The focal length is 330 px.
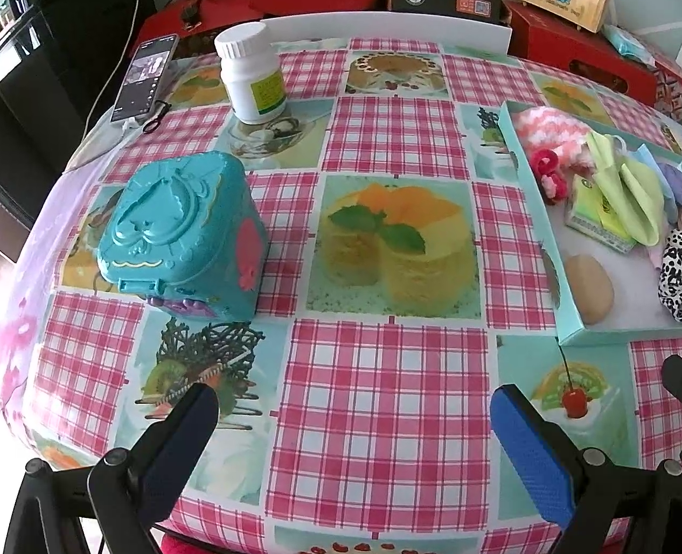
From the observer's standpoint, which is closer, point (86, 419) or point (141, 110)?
point (86, 419)

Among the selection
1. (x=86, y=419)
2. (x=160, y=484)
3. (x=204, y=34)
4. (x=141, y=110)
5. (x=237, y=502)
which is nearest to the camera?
(x=160, y=484)

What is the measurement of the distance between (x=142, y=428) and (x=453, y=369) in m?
0.199

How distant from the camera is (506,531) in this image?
12.3cm

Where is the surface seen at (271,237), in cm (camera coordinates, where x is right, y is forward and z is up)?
(-5.0, 23.3, 2.8)

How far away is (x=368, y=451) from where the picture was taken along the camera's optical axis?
15.7cm

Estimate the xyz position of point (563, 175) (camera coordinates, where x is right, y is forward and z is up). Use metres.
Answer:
(0.178, 0.215, 0.085)

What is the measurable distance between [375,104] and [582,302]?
0.259 metres

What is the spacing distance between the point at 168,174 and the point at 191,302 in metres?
0.070

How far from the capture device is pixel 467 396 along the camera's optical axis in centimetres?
16.8

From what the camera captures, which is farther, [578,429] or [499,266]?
[499,266]

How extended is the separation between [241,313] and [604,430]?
241 millimetres

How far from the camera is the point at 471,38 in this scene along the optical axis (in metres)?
0.381

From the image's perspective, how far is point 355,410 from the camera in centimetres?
17.1

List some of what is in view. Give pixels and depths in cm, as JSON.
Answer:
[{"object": "embossed lid", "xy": [181, 236], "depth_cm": 13.6}, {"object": "green label", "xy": [267, 91], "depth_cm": 26.8}, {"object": "dark smartphone", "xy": [146, 77], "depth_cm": 34.0}]

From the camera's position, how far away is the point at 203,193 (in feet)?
0.475

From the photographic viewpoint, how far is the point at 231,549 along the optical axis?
0.459 ft

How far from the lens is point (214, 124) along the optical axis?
312mm
